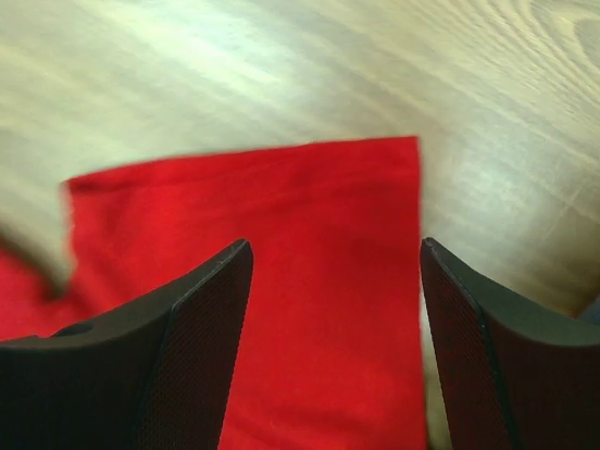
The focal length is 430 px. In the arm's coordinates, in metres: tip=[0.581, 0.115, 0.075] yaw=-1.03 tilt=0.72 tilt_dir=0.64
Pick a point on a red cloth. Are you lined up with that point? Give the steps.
Red cloth: at (329, 369)
Spot straight below the gripper: (346, 218)
Gap right in the image ≈ -0.010 m
Gap up in the image ≈ -0.079 m
Image right, in the arm's axes = (cos(yaw), sin(yaw)) = (cos(-1.03), sin(-1.03)) = (0.515, -0.857)
Image up, in the arm's axes = (-sin(yaw), cos(yaw)) = (0.857, 0.515)
Move = gap right × image right + gap up × image up = -0.010 × (0.515, -0.857) + (-0.079) × (0.857, 0.515) = (-0.073, -0.032) m
Target = tip + move = (0.581, 0.115) + (-0.073, -0.032) = (0.508, 0.083) m
Distance to move = √((-0.073)² + (-0.032)²) = 0.080 m
Lined up (within 0.02 m)? 0.080 ≥ 0.02, so no
